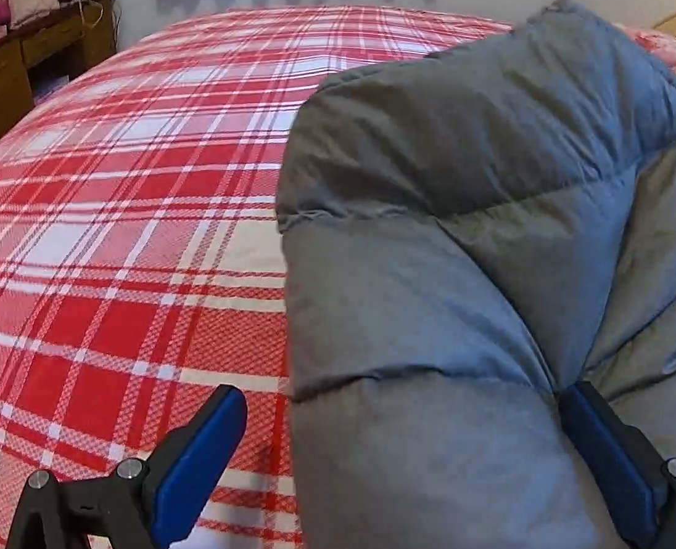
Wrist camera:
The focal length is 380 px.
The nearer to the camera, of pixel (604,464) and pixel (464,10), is pixel (604,464).
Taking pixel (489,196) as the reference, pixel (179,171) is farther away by 0.136 metres.
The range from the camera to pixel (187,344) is 0.153 metres.
